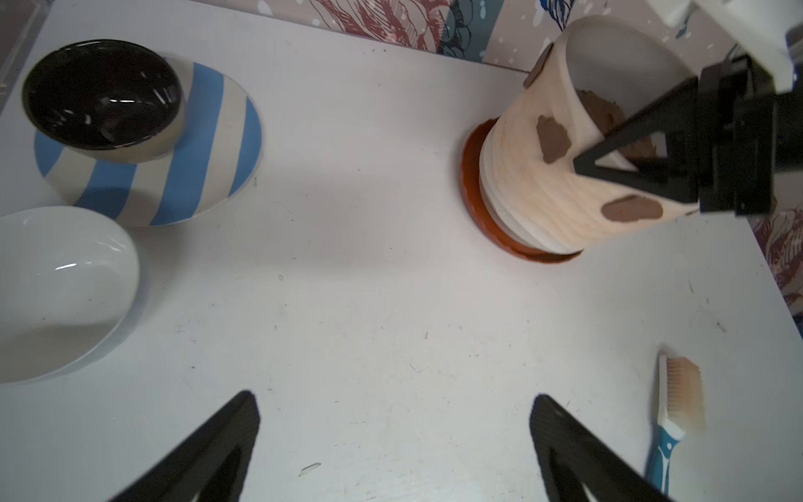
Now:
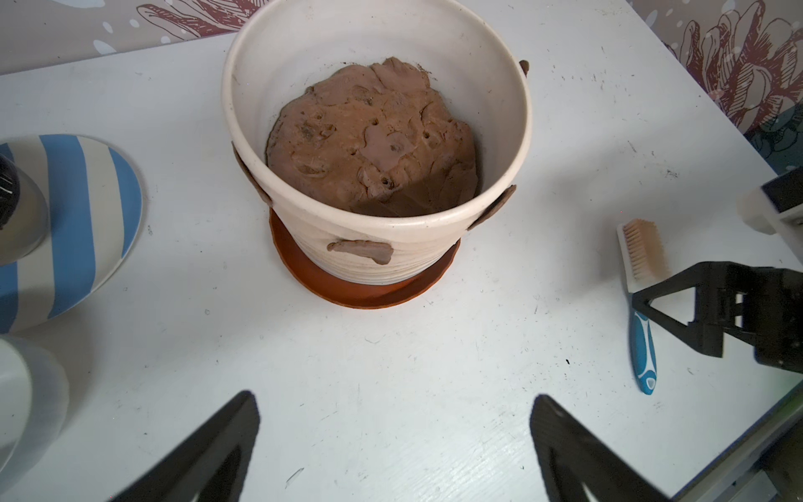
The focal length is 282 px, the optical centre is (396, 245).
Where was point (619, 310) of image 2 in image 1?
[642, 435]
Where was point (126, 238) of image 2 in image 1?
[235, 181]
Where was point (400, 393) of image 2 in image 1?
[426, 430]
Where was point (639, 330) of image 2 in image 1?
[659, 465]
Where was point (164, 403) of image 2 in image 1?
[218, 346]
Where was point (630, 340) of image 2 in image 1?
[646, 471]
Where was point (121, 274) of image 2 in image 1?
[219, 211]
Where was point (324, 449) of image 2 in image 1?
[344, 454]
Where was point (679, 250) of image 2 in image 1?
[711, 403]
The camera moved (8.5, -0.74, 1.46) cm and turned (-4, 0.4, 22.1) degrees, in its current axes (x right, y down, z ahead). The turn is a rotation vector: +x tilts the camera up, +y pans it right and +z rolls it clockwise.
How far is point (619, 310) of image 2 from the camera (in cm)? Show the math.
Same point in image 1: (642, 435)
Lens distortion: small, but non-square pixels can throw off triangulation
Depth ≈ 34.3 cm
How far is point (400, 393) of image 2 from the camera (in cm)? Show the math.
Same point in image 1: (426, 430)
Lens distortion: small, but non-square pixels can throw off triangulation
Depth ≈ 28.4 cm
